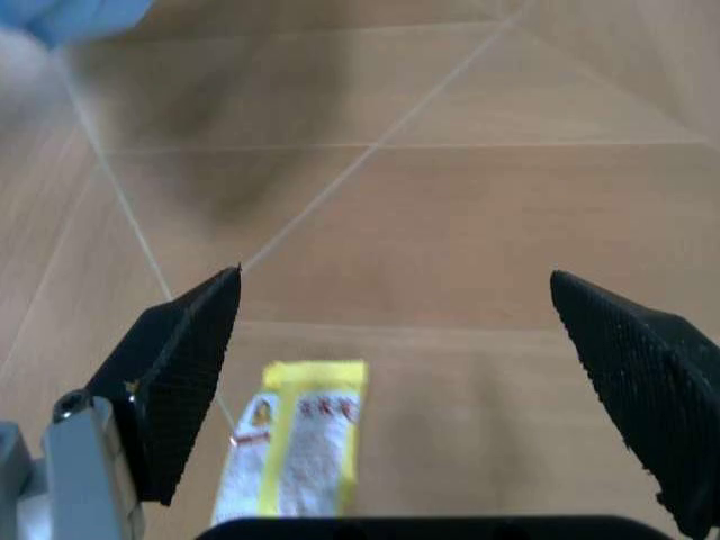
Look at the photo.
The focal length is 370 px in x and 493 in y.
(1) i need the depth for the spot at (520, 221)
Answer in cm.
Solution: Around 28.8 centimeters.
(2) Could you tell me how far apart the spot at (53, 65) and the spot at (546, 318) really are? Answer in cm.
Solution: The distance is about 59.3 centimeters.
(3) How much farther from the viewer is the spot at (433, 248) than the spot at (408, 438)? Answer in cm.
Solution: About 5.4 centimeters further away.
